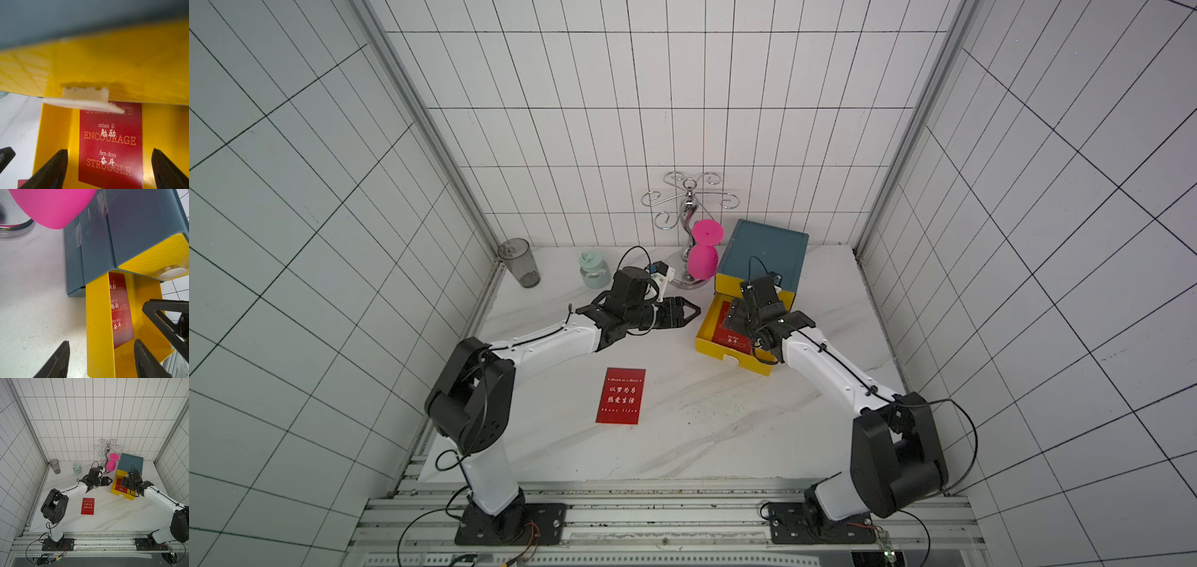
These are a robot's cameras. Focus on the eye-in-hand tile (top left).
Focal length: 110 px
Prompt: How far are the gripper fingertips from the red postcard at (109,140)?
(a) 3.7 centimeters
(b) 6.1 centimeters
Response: b

